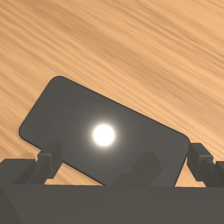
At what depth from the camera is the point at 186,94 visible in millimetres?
189

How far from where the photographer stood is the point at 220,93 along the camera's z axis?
187mm

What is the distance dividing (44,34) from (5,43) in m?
0.046

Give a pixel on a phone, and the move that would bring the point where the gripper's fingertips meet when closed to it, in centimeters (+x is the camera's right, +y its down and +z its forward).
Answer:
(105, 137), offset (-1.4, -0.6, 4.0)

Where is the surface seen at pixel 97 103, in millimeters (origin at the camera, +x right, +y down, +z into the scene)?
(-13, -8, 183)

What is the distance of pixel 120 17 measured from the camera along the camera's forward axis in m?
0.220

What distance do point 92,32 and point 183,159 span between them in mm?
165

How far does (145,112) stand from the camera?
0.186 meters

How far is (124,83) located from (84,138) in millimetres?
70

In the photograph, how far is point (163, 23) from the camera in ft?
0.702

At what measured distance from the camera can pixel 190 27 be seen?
210 mm

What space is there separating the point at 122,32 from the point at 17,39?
0.393ft

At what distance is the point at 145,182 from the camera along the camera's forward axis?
6.32 inches

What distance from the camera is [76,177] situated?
174mm

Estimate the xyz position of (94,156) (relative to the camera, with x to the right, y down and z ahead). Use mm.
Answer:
(-15, 39, 170)
